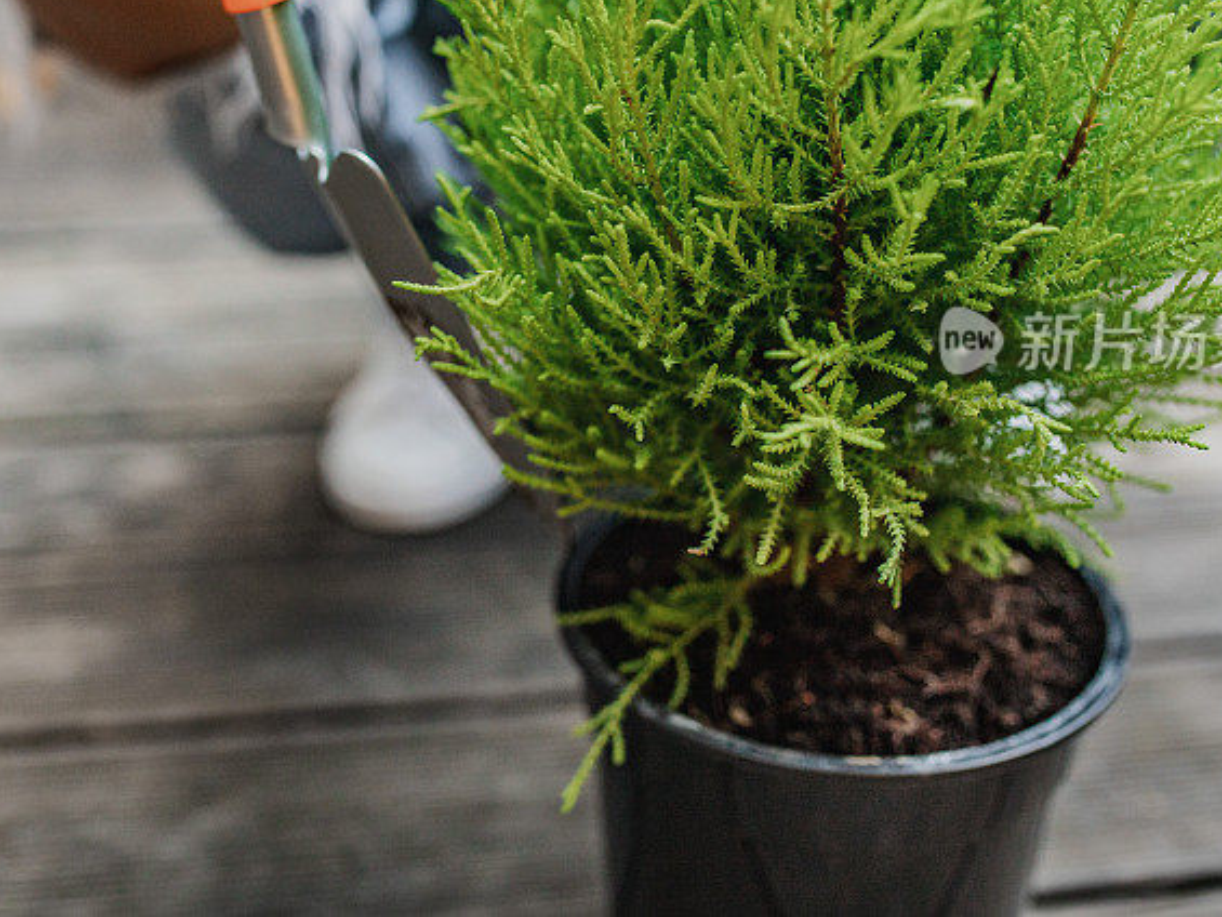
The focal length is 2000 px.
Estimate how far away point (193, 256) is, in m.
1.31
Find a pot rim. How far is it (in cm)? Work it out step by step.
Position in the image: (831, 760)
Edges: (580, 669), (1104, 712)
Span in pixels = √((1104 − 580)² + (712 − 669)²) = 526 px
Actual span ≈ 16.2 cm
Depth = focal length × actual span / span in pixels = 2000 × 16.2 / 526 = 61.6 cm
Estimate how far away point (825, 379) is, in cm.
53.7
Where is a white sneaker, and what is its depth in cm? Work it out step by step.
Position in the image: (405, 450)
Edges: (360, 375), (448, 526)
Span in pixels = √((448 − 360)² + (526 − 375)²) = 175 px
Actual span ≈ 8.7 cm
Depth = focal length × actual span / span in pixels = 2000 × 8.7 / 175 = 99.4 cm
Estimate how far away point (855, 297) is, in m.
0.55
